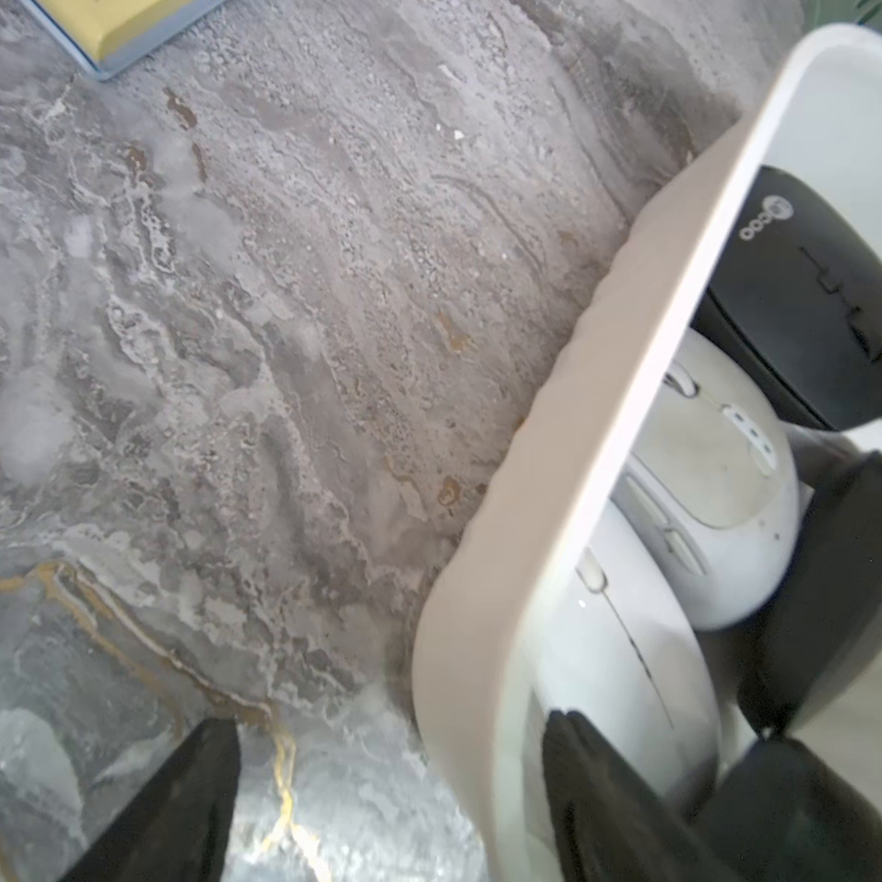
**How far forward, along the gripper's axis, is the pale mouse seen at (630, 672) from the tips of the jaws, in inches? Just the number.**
1.1

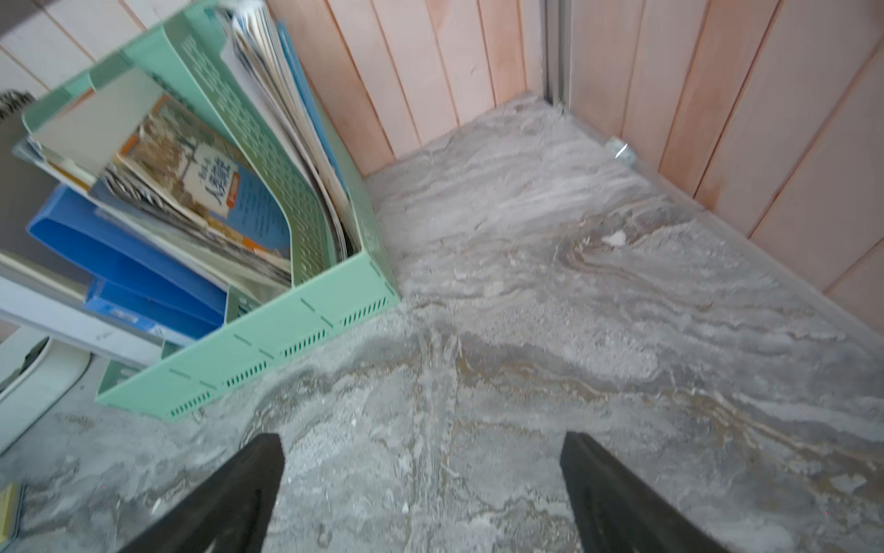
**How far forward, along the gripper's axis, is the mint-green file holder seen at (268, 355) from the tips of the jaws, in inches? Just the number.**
8.6

